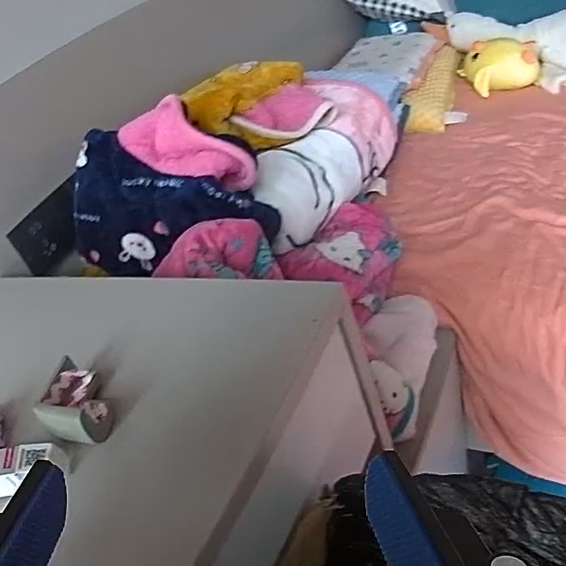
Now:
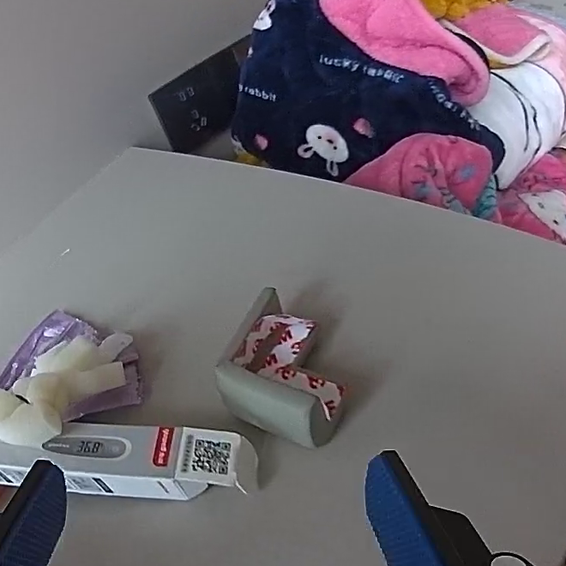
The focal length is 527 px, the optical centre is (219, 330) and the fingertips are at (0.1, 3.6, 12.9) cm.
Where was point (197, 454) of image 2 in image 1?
[27, 458]
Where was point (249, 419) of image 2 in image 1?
[57, 434]
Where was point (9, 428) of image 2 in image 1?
out of view
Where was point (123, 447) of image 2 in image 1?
out of view
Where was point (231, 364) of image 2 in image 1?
[42, 404]
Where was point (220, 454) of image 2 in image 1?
[40, 456]
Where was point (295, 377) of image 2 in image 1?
[82, 405]
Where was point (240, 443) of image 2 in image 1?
[52, 448]
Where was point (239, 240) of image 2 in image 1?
[62, 332]
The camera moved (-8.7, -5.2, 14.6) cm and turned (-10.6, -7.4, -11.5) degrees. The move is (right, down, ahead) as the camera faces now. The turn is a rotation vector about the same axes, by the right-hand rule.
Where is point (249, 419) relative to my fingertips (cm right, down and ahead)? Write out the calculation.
Same point in image 1: (57, 434)
Lens distortion: too large to triangulate
Estimated depth ≈ 23.7 cm
Right of the camera = (x - centre x) × depth / focal length = (249 - 219) × 23.7 / 527 = 1.3 cm
Down from the camera = (y - centre y) × depth / focal length = (419 - 330) × 23.7 / 527 = 4.0 cm
Offset = (right, down, depth) - fingertips = (1.3, 4.0, 23.7) - (0.1, 3.6, 12.9) = (1.2, 0.4, 10.8) cm
Would the fingertips close on that exact spot? no
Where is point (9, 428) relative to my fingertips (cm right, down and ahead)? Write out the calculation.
Same point in image 1: out of view, so can't triangulate
Estimated depth ≈ 21.8 cm
Right of the camera ≈ -9.3 cm
Down from the camera ≈ 4.3 cm
Offset = (right, down, depth) - fingertips = (-9.3, 4.3, 21.8) - (0.1, 3.6, 12.9) = (-9.4, 0.7, 8.9) cm
Would the fingertips close on that exact spot? no
